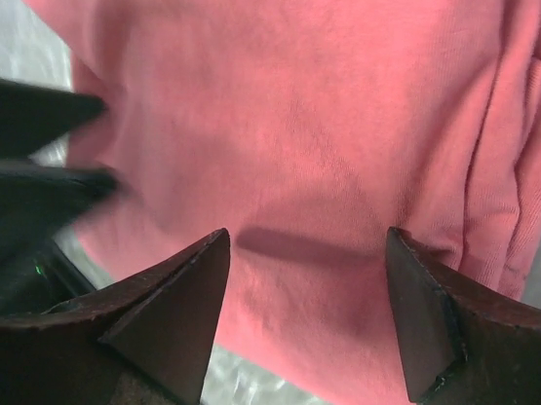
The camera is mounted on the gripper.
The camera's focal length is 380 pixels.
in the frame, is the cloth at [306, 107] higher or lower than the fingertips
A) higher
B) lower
A
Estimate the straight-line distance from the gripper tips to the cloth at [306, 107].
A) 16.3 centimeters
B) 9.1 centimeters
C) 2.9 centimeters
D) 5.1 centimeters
D
